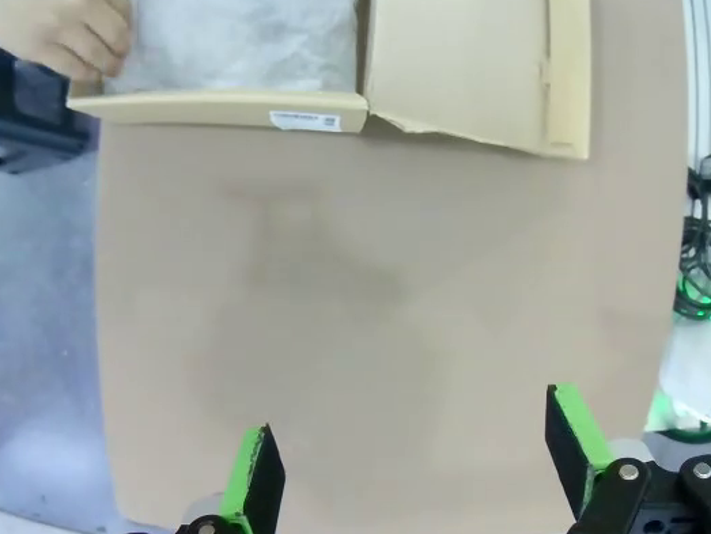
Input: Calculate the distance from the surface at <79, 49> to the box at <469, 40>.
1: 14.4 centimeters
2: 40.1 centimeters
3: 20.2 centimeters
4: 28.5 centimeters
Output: 4
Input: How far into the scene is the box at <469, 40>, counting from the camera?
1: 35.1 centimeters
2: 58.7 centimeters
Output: 1
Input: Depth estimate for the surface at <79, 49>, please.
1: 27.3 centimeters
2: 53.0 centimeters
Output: 1
